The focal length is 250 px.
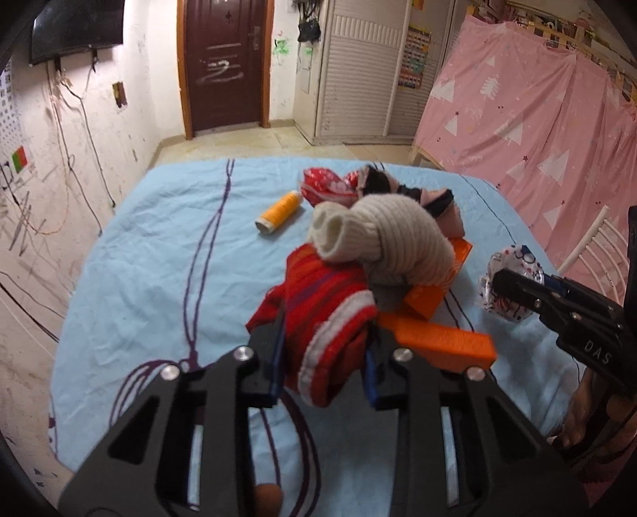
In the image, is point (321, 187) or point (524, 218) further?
point (524, 218)

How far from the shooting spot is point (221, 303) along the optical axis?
16.5cm

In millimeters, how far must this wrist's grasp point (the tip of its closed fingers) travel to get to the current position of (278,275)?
70

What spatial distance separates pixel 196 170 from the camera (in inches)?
11.12

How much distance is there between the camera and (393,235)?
0.423 ft

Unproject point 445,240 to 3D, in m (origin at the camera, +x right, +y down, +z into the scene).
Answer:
(0.084, -0.007, 0.153)

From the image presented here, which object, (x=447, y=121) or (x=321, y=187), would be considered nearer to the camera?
(x=321, y=187)

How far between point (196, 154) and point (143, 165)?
50.5cm

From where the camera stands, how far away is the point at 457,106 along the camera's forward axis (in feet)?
4.259

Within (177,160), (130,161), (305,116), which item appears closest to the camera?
(130,161)

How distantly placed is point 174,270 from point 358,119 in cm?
225.6

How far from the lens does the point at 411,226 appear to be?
0.437ft

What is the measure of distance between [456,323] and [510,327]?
6.4 cm

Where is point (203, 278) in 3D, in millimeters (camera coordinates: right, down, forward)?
(-94, 21, 178)

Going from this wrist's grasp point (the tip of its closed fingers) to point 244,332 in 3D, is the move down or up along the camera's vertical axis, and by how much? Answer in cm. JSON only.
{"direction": "down", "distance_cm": 1.9}

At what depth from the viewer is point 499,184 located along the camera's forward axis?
1.177 meters

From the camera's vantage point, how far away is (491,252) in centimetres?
24.0

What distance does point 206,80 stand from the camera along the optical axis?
1732mm

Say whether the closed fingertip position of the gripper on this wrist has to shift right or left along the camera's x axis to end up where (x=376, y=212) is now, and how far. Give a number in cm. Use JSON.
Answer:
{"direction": "right", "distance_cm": 3.0}

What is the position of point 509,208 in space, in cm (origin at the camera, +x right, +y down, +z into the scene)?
(31.2, -7.3, 31.9)

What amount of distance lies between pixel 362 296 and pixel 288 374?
45 mm

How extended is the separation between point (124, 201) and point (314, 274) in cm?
28.6

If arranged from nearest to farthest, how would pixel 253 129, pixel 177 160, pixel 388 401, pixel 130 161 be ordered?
pixel 388 401
pixel 130 161
pixel 177 160
pixel 253 129

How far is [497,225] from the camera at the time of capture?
279mm

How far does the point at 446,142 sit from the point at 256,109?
1845mm

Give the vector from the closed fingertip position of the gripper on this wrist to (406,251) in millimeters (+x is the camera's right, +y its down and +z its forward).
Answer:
(47, -35, 1)

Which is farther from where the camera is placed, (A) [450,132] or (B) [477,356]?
(A) [450,132]
